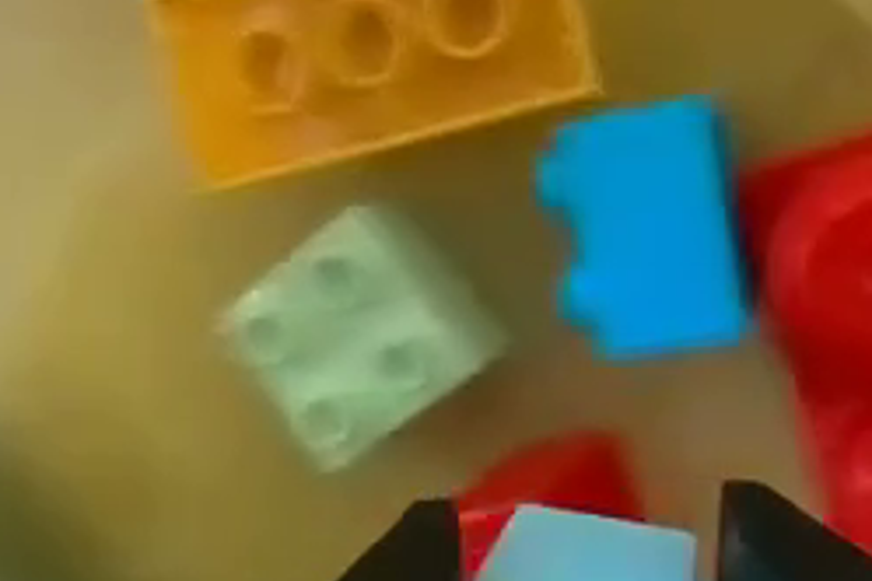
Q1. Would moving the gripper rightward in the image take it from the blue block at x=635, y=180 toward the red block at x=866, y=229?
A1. yes

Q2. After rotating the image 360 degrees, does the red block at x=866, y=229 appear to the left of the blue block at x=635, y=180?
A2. no

